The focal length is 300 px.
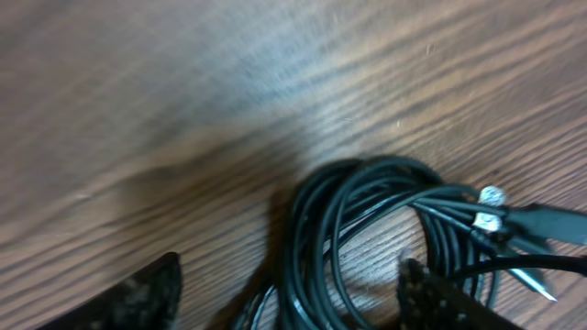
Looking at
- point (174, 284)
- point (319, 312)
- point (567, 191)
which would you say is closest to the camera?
point (174, 284)

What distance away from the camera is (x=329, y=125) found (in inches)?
5.51

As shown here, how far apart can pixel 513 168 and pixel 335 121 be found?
3.86 inches

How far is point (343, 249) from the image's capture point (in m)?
0.146

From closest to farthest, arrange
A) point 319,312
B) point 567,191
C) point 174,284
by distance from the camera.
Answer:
1. point 174,284
2. point 319,312
3. point 567,191

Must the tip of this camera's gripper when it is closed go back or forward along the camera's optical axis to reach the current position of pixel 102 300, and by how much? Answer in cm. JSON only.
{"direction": "back", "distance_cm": 3.3}

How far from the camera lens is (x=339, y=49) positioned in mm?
137

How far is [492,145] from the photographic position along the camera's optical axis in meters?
0.151

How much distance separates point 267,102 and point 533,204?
124mm

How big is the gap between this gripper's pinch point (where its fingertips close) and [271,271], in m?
0.052

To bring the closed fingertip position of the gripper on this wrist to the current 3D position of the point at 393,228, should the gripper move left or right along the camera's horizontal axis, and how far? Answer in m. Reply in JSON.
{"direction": "right", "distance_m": 0.050}

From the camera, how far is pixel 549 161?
0.156 m

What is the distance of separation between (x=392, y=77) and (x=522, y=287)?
135 millimetres

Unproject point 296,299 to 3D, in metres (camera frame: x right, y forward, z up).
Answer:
(0.001, 0.125, -0.056)

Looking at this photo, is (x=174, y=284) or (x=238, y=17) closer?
(x=174, y=284)

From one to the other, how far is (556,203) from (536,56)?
7.8 centimetres

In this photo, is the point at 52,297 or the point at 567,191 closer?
the point at 52,297

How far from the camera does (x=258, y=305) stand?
14.0 cm

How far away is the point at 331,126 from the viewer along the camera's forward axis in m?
0.140

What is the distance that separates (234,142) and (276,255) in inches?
2.23

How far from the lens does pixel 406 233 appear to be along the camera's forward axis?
0.491 feet

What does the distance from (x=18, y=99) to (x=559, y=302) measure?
28.7cm

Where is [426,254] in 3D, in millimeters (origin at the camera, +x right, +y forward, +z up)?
(68, 153, -46)

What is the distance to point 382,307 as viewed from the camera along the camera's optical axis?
0.499ft

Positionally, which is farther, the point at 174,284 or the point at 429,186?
the point at 429,186

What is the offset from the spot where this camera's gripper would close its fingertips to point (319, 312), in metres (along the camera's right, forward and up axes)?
(0.011, 0.026, -0.026)

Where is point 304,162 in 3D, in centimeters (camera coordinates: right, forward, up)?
(0.5, 14.0, 0.1)
